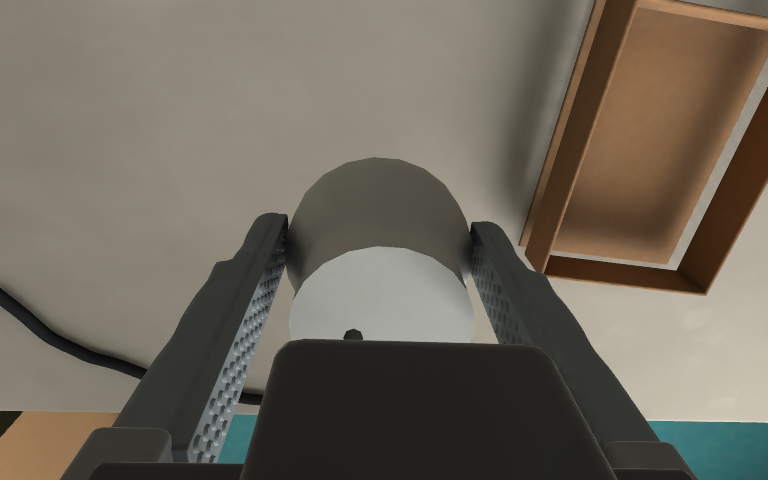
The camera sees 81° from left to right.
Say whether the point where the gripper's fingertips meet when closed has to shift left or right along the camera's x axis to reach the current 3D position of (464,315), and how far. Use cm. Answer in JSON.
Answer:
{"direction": "right", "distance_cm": 2.4}

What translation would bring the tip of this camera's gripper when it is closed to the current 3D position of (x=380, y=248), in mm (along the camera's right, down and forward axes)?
(1, 3, -54)

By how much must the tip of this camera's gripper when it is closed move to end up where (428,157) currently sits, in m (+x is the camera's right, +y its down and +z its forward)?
(0.035, -0.060, 0.162)

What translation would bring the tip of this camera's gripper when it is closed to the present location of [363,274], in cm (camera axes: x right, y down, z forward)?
(-0.4, 1.0, -5.1)

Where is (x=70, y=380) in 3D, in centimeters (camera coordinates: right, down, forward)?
(-28.8, 12.9, 41.2)

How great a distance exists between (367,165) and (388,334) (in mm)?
58

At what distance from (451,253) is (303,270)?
0.045 meters

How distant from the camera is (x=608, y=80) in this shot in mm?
262

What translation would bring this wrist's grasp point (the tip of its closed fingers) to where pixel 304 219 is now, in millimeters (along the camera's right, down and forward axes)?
(-24, -6, -21)

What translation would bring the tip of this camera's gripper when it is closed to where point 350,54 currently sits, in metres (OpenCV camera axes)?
(-0.021, -0.123, 0.130)

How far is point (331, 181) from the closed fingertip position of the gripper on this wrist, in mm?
31

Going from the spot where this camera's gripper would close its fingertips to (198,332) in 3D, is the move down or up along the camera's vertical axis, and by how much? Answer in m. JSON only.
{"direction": "down", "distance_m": 0.021}

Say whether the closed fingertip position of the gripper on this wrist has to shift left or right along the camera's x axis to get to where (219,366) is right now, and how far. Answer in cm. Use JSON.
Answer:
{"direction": "left", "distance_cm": 3.2}

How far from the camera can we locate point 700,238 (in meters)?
0.340

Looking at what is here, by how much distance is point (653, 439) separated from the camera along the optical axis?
0.261 feet

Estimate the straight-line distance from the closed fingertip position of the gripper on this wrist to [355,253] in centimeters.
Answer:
5.4

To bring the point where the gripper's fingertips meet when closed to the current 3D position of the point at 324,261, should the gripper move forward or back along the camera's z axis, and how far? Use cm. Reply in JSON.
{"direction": "back", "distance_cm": 5.2}

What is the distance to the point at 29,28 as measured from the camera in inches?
11.24

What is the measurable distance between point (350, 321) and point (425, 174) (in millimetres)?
60

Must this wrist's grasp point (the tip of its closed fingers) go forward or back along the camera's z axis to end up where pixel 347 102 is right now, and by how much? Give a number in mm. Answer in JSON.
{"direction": "forward", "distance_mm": 143}
